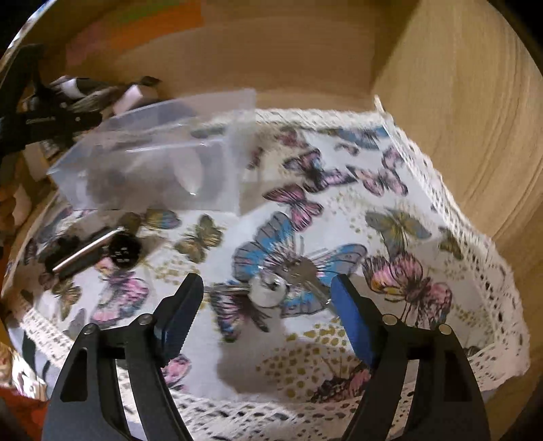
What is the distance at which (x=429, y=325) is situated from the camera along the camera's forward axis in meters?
0.100

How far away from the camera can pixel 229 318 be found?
4.86 inches

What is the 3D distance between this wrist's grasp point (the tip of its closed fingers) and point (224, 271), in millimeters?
36

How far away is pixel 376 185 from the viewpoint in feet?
0.679

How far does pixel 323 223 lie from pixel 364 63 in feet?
1.136

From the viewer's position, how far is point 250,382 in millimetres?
94

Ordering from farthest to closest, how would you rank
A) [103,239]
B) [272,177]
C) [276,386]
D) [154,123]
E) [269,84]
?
[269,84], [154,123], [272,177], [103,239], [276,386]

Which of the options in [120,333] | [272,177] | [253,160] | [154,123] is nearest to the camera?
[120,333]

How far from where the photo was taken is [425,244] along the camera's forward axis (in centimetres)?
14.7

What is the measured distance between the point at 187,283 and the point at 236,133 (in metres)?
0.113

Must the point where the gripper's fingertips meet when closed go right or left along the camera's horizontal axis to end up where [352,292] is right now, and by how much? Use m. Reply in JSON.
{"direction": "right", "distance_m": 0.039}

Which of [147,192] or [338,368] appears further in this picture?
[147,192]

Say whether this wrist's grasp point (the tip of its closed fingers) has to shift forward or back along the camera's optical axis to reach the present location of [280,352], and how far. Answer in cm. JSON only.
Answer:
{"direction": "back", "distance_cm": 2.3}

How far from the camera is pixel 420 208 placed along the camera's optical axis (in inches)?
7.14

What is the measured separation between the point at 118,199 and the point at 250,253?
15.7 cm

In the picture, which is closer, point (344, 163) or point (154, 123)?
point (344, 163)

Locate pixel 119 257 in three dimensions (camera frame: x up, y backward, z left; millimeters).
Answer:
(-28, -143, 123)

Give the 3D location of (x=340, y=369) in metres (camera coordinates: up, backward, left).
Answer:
(-0.082, -0.094, -0.042)

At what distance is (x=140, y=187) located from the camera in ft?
0.552

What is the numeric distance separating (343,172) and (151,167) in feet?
0.640

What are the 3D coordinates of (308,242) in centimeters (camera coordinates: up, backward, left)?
(-1.3, -16.1, -3.3)

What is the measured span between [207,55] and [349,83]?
274 millimetres

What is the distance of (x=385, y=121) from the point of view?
257 mm

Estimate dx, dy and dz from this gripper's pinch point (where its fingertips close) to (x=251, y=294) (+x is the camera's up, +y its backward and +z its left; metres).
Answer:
(-0.010, -0.005, 0.011)

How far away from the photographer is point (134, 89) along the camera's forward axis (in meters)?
0.266

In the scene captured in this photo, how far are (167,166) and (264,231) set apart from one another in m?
0.095

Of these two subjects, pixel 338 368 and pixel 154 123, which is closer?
pixel 338 368
